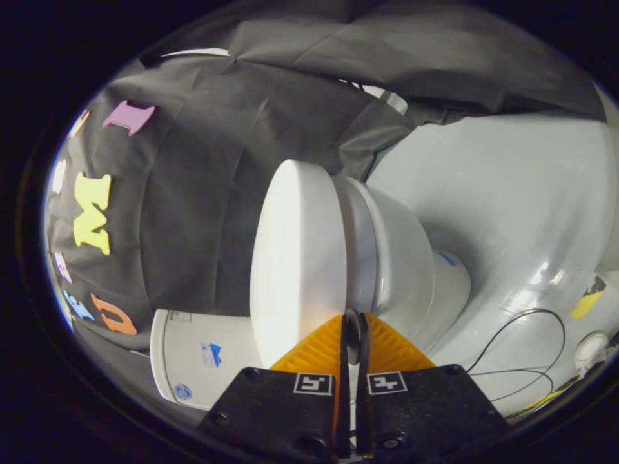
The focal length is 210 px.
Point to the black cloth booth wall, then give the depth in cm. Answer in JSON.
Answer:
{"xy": [207, 212], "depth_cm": 83.9}

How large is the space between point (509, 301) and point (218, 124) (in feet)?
3.85

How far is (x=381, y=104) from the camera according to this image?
0.79 meters

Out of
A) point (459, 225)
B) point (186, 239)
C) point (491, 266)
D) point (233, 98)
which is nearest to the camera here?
point (491, 266)

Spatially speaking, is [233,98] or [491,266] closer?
[491,266]

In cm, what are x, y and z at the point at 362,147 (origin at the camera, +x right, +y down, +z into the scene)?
(23.7, -46.9, 90.2)

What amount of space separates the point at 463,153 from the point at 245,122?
33.19 inches

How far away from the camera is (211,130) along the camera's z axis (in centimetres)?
69.9

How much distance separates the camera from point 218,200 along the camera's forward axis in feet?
2.79

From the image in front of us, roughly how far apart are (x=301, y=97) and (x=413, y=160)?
1.888 feet

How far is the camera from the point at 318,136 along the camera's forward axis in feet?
2.82

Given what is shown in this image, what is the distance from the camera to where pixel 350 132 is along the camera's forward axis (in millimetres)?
870

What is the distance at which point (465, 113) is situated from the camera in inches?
16.30

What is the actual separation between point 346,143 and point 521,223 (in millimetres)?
838

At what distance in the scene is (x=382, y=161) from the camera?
36.20 inches

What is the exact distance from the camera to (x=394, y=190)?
2.545 feet

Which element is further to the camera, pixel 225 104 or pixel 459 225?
pixel 225 104

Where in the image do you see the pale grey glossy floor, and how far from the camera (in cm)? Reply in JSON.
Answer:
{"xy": [516, 207], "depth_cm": 29.8}

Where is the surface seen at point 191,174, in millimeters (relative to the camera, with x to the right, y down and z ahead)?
(-520, -272, 749)

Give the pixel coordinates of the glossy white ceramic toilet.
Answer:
(387, 258)
